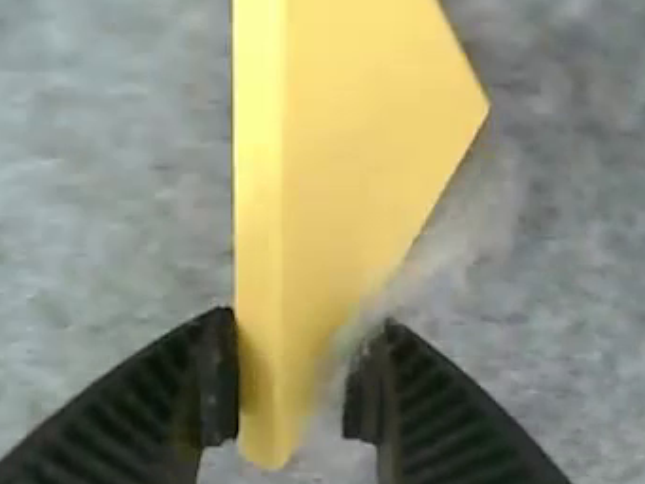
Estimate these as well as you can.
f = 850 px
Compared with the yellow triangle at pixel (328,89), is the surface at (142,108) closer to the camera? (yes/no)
no
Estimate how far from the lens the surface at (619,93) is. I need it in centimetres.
14.9 centimetres
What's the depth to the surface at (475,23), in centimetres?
14.2 centimetres
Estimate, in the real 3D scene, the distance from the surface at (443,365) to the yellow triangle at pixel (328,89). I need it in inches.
1.7 inches
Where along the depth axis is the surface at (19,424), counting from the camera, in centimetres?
17.0 centimetres
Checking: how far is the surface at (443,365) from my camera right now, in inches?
4.7 inches
